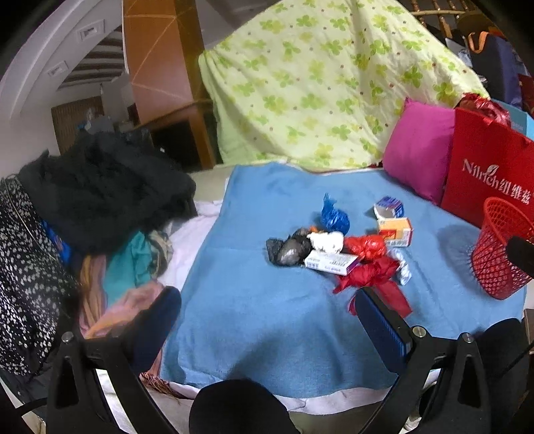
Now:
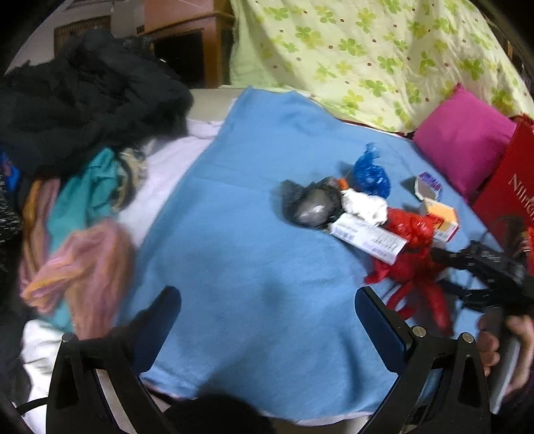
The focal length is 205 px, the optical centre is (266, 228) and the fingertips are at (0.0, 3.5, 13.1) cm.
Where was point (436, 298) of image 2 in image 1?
[391, 292]
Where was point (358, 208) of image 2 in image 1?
[322, 244]
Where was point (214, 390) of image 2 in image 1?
[234, 377]
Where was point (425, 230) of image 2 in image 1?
[374, 244]
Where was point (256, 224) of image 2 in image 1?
[254, 271]
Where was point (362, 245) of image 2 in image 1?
[324, 268]
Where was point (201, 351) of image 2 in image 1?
[226, 355]
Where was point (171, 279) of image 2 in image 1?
[201, 314]
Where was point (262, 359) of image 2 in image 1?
[266, 352]
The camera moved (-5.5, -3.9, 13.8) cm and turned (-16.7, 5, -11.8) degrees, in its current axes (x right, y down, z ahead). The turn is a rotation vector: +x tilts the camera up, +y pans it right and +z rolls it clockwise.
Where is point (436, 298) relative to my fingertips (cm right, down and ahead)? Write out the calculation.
Match in image 1: (391, 292)
Lens distortion: too large to triangulate
Estimated depth: about 17.7 cm
Right of the camera: about 21.1 cm
Down from the camera: about 8.7 cm
From the fingertips = (right, down, depth) - fingertips = (21.1, 8.7, 17.7) - (0.0, 3.5, 13.1) = (21.1, 5.2, 4.6) cm
If I closed now, would that point be between the fingertips? no
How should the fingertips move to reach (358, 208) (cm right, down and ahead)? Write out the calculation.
Match in image 1: (322, 244)
Lens distortion: too large to triangulate
Estimated depth: about 27.7 cm
Right of the camera: about 13.5 cm
Down from the camera: about -2.9 cm
From the fingertips = (right, down, depth) - fingertips = (13.5, -2.9, 27.7) - (0.0, 3.5, 13.1) = (13.5, -6.4, 14.6) cm
If I closed now, would that point be between the fingertips? no
